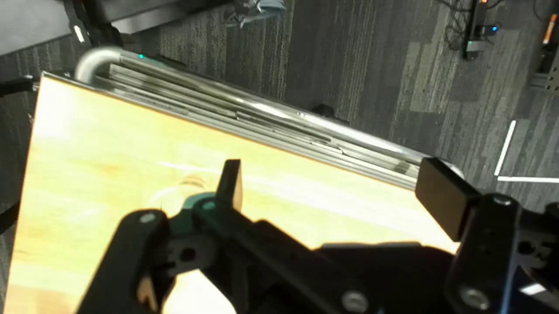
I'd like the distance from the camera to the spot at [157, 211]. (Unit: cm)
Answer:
10.6cm
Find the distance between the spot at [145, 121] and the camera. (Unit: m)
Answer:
0.436m
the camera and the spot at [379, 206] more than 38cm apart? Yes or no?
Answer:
yes
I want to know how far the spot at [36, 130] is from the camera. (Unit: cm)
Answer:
42.4cm
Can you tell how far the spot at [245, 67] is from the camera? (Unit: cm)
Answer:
130.0cm
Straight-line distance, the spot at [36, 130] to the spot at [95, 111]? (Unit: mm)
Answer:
81mm
